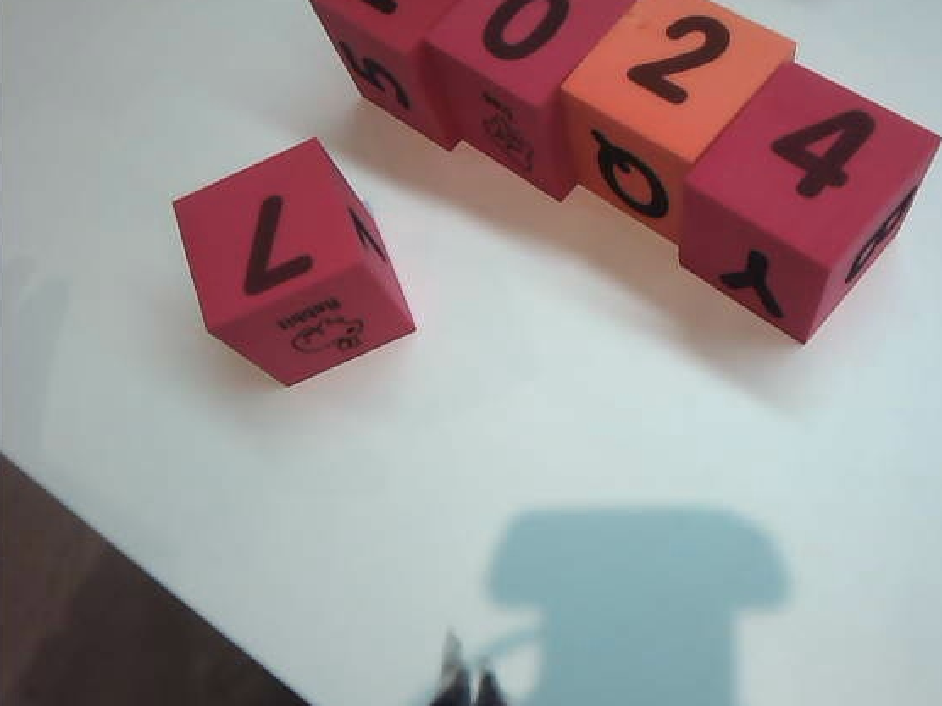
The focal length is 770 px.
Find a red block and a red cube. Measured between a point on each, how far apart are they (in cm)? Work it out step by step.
Red block: pixel (293, 276), depth ≈ 22.9 cm
Red cube: pixel (505, 46), depth ≈ 24.5 cm
Gap in the image plane ≈ 9.8 cm
Depth gap = 24.5 - 22.9 = 1.6 cm
Straight-line distance = sqrt(gap in the image plane^2 + depth gap^2) = sqrt(9.8^2 + 1.6^2) = 9.9 cm
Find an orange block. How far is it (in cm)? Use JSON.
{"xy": [656, 90], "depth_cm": 23.0}
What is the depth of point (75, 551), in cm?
109.2
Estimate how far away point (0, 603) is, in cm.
108.5
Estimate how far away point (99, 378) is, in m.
0.287
